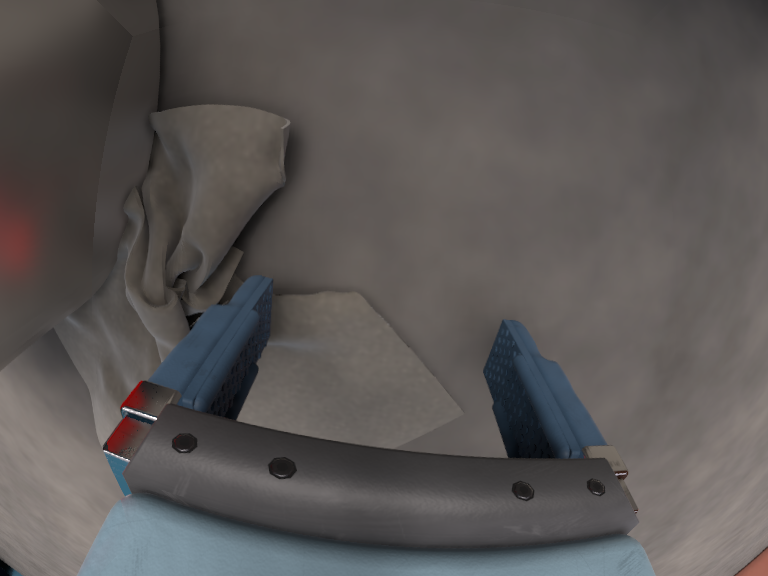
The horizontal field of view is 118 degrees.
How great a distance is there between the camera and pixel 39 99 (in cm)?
6.4

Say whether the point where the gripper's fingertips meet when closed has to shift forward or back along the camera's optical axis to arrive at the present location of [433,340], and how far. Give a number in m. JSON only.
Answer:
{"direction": "forward", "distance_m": 0.026}

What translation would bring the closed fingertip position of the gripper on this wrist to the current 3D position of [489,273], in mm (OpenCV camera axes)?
(48, -23, 12)

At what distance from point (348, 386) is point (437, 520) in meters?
0.141

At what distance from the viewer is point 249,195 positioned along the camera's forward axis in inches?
5.19

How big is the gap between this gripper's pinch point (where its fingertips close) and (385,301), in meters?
0.020

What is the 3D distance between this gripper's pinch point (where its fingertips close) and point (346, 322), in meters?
0.024

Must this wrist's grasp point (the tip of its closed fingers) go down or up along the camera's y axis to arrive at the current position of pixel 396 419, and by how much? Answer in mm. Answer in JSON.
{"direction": "down", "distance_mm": 56}

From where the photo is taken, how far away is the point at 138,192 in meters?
0.134

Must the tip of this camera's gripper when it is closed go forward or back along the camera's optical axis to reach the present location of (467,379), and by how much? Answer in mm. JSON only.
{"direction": "forward", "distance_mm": 36}

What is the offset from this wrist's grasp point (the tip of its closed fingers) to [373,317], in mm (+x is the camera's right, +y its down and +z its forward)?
(-5, -3, 17)

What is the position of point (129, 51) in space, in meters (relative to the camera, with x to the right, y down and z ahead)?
(-0.097, -0.090, 0.098)

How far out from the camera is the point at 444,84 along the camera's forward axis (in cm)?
13.2

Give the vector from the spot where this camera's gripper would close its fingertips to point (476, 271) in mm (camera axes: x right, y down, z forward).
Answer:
(41, -24, 11)

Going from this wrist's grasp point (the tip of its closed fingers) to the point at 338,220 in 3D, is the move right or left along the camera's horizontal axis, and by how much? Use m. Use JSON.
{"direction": "left", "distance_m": 0.020}

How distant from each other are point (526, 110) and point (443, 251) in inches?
2.82

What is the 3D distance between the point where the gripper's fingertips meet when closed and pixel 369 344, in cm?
2.8

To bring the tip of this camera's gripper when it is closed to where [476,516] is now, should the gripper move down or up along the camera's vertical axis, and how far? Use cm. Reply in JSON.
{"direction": "down", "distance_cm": 2.1}

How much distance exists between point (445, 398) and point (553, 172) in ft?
0.412

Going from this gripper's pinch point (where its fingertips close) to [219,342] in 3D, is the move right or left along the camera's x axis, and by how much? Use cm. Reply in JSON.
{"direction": "left", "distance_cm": 4.7}
